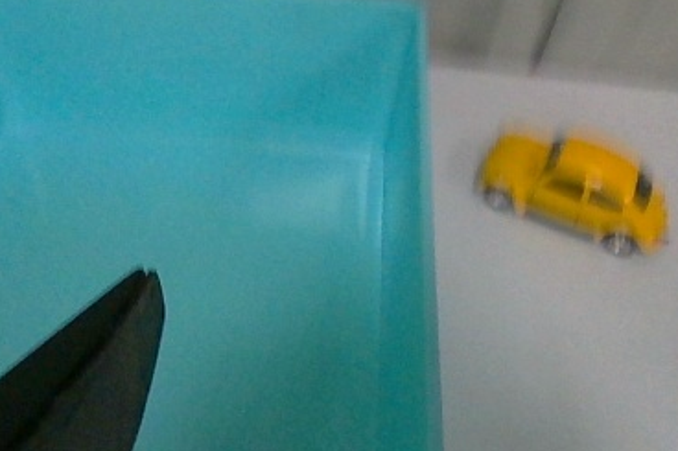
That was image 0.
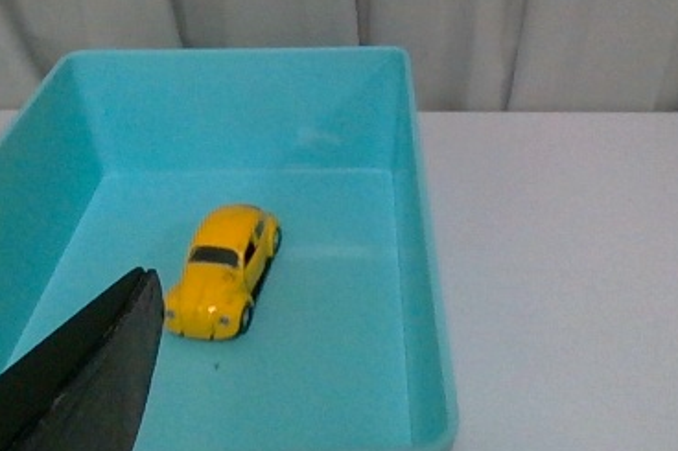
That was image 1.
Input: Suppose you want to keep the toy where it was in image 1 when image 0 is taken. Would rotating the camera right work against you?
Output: no
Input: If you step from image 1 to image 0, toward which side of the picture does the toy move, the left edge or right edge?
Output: right edge
